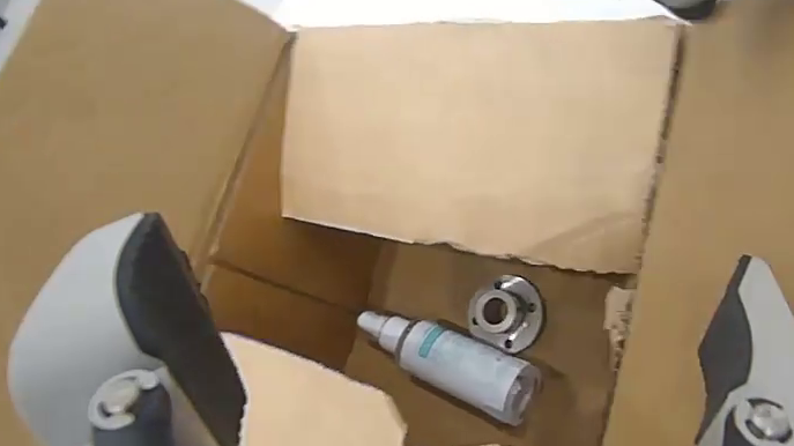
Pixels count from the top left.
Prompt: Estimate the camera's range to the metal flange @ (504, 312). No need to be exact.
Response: 383mm.

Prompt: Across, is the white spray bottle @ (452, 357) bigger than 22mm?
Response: Yes

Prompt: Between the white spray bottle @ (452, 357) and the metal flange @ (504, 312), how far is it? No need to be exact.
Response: I get 49mm.

